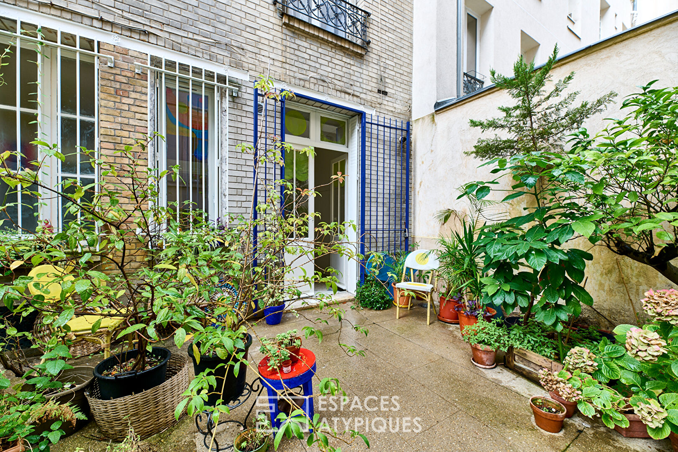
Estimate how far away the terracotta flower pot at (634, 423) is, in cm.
171.2
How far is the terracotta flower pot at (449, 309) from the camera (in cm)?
358.6
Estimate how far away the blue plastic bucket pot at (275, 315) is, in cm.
344.5
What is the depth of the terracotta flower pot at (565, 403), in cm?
187.4
